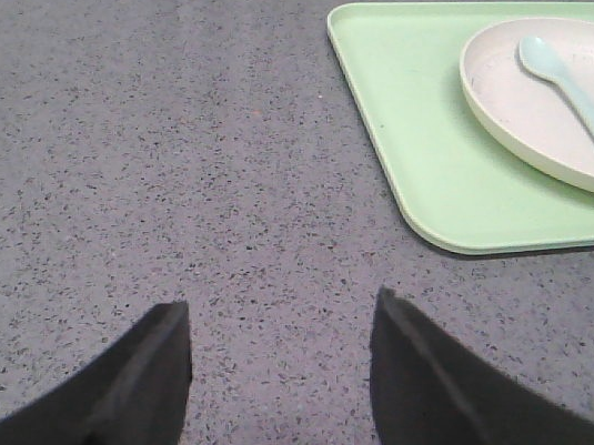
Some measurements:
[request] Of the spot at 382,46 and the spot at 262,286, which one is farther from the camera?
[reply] the spot at 382,46
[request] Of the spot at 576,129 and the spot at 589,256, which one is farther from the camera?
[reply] the spot at 576,129
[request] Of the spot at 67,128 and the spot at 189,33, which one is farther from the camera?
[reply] the spot at 189,33
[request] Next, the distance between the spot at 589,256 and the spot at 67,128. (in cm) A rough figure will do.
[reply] 32cm
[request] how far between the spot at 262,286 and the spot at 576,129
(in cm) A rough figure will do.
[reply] 25cm
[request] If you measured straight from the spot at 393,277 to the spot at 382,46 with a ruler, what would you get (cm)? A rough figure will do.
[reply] 23cm
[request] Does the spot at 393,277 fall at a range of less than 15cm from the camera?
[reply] nope
